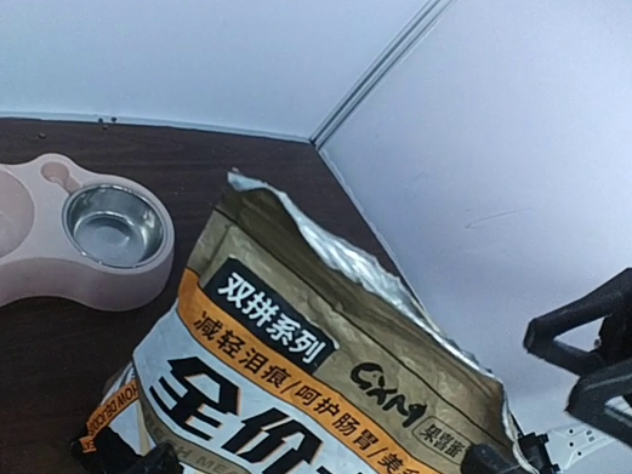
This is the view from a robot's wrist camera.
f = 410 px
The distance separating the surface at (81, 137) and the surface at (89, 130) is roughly 2.1 centimeters.
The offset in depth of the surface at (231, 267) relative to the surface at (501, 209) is -56.6 centimeters.
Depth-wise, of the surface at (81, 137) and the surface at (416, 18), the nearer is the surface at (81, 137).
